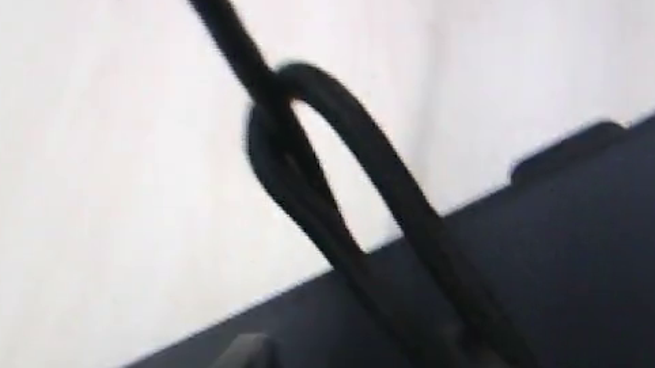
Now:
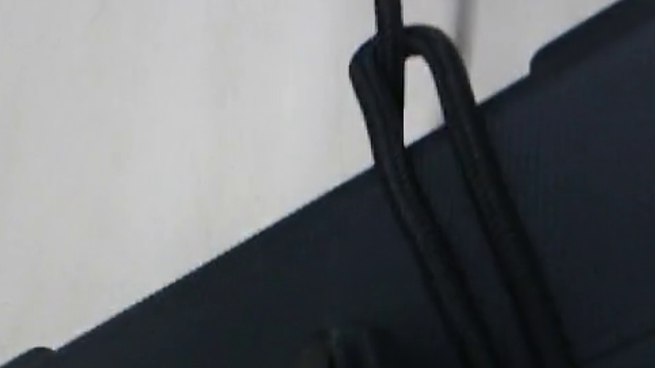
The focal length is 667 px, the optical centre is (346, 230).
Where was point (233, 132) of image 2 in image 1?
[251, 204]
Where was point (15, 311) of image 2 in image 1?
[18, 347]
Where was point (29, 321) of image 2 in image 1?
[31, 358]
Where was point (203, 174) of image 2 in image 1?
[219, 238]
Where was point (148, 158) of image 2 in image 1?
[168, 217]
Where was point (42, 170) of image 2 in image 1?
[61, 215]
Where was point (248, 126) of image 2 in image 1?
[266, 201]
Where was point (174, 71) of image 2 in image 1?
[201, 141]
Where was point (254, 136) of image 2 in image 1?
[271, 210]
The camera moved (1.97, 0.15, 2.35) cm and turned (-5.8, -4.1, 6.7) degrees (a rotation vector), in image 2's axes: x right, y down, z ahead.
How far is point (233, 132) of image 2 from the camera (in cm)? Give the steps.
Match in image 1: (251, 204)
Lens distortion: small
Corrected for the turn = (251, 204) rotated by (5.8, 4.1, -6.7) degrees = (292, 145)
Parallax in x = 292 - 233 = 59 px
Pixels from centre = 292 - 346 = -54 px
Depth = (focal length · move right - pixels from centre · move ahead) / parallax = (667 · 1.97 - (-54) · 2.35) / 59 = (1313.99 - (-126.9)) / 59 = 1440.89 / 59 = 24.4 cm
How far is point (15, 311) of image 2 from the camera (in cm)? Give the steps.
Match in image 1: (18, 347)
Lens distortion: small
Corrected for the turn = (18, 347) rotated by (5.8, 4.1, -6.7) degrees = (91, 309)
Parallax in x = 91 - 15 = 76 px
Pixels from centre = 91 - 346 = -255 px
Depth = (focal length · move right - pixels from centre · move ahead) / parallax = (667 · 1.97 - (-255) · 2.35) / 76 = (1313.99 - (-599.25)) / 76 = 1913.24 / 76 = 25.2 cm
